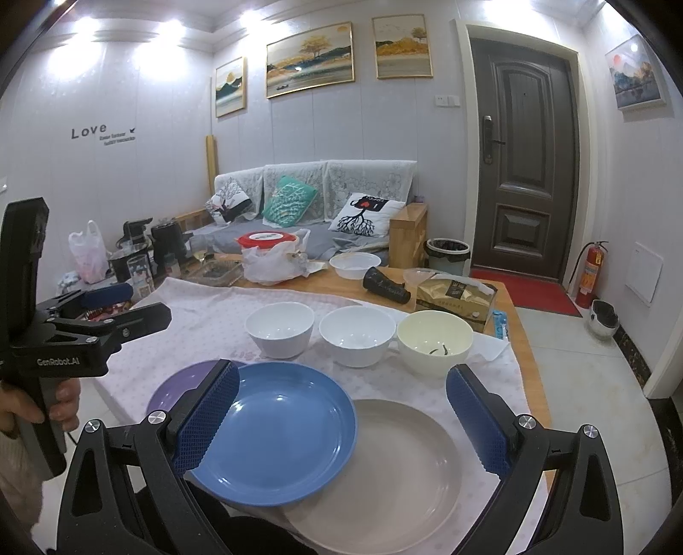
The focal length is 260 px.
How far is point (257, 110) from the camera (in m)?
1.837
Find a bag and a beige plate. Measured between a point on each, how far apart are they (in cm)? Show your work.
Bag: at (283, 263), depth ≈ 65.2 cm
Beige plate: at (397, 490), depth ≈ 21.1 cm
Difference across the image ≈ 34.4 cm
Depth difference = 65.2 − 21.1 = 44.1 cm
Total distance = √(difference across the image² + depth difference²) = √(34.4² + 44.1²) = 55.9 cm
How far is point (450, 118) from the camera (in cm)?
139.2
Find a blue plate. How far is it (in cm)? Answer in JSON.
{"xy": [288, 432], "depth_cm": 26.4}
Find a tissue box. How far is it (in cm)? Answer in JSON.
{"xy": [465, 297], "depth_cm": 46.3}
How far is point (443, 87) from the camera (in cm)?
129.8
